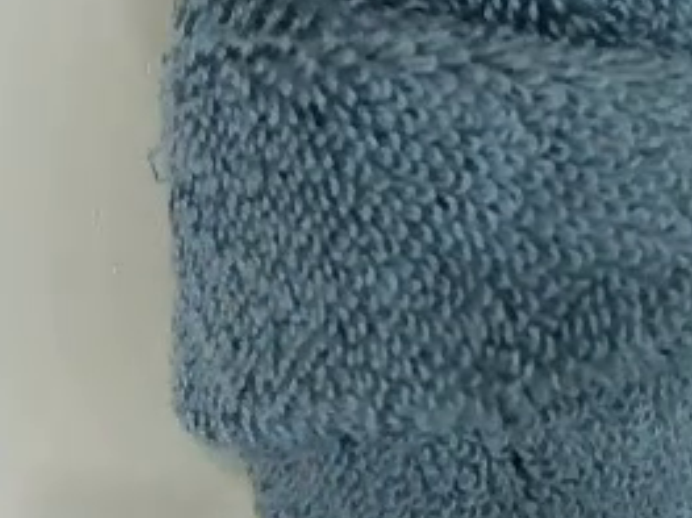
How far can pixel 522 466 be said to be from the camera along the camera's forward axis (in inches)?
3.17

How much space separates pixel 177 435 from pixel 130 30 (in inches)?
2.70

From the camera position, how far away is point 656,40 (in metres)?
0.07

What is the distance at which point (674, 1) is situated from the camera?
0.07m

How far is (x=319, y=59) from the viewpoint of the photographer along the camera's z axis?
0.07 m

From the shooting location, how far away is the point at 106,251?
14.8 centimetres

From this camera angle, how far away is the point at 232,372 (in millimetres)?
83

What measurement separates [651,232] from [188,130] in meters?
0.04

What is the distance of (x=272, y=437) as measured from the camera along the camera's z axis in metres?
0.08

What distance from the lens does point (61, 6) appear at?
134 mm

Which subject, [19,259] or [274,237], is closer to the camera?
[274,237]

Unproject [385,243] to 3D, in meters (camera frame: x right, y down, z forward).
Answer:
(0.003, -0.001, 0.076)

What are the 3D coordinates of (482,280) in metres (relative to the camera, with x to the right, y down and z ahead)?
(0.011, 0.002, 0.076)

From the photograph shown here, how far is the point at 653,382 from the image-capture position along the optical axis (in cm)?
7.7

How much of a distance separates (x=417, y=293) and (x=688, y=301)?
0.074ft

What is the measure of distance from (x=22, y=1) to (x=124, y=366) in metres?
0.06

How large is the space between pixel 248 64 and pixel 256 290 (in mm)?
19

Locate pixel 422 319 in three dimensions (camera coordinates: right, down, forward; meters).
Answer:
(0.006, 0.005, 0.077)

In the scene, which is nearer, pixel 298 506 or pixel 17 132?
pixel 298 506
